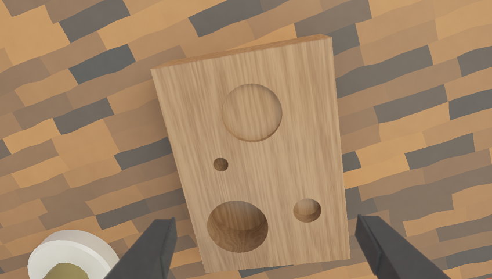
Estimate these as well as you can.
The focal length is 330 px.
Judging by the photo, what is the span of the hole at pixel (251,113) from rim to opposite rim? 0.042 meters
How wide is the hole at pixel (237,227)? 0.049 meters
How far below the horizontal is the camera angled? 69 degrees
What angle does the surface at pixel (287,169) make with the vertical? 90 degrees
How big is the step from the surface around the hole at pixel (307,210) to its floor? 0.010 meters
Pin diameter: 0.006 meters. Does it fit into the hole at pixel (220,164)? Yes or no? yes
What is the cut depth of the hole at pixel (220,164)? 0.012 meters
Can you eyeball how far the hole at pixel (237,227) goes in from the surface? 0.031 meters
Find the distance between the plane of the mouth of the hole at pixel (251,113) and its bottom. 0.005 meters
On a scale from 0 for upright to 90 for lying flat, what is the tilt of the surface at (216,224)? 0 degrees
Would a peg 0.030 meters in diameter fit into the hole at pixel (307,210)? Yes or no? no
